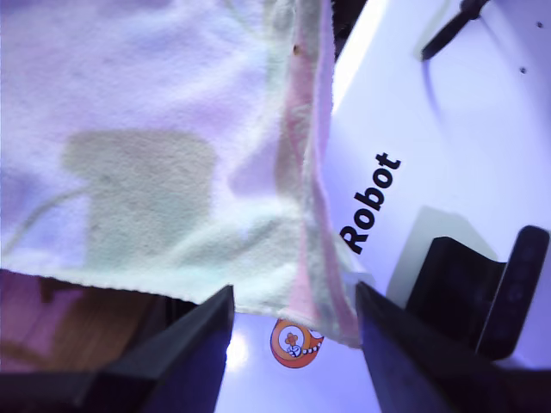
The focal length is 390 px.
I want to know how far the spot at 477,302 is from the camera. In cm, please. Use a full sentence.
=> The camera sees the spot at 477,302 at a depth of 26.2 cm.
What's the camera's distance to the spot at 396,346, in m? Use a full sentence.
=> From where the picture was taken, the spot at 396,346 is about 0.095 m away.
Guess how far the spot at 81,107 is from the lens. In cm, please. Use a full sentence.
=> The distance from the camera to the spot at 81,107 is 25.9 cm.
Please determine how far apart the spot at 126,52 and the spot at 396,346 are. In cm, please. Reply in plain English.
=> Straight-line distance, the spot at 126,52 to the spot at 396,346: 26.4 cm.
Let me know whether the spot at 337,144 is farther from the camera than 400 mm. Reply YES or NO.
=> NO.
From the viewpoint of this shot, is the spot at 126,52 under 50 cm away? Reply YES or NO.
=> YES.
